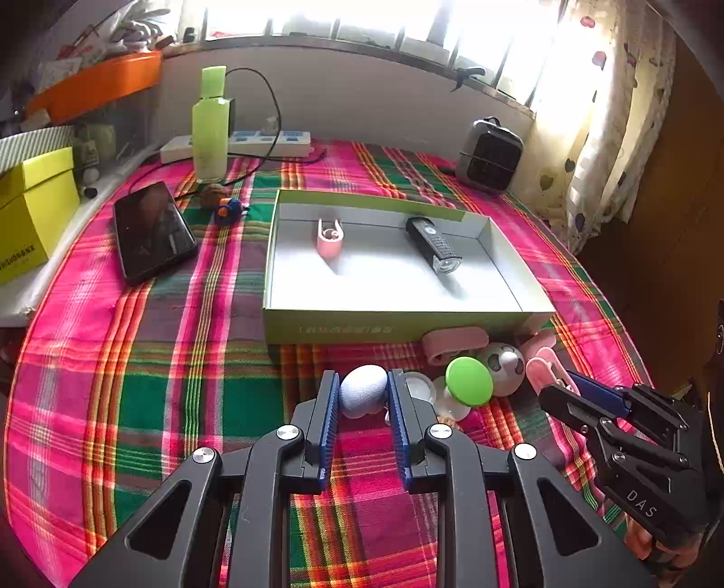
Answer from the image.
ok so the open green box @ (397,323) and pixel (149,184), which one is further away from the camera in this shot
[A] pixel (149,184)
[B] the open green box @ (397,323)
[A]
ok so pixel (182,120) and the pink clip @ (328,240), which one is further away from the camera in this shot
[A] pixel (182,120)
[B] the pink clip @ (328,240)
[A]
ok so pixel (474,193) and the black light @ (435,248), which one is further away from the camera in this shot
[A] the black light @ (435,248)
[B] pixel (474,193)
[B]
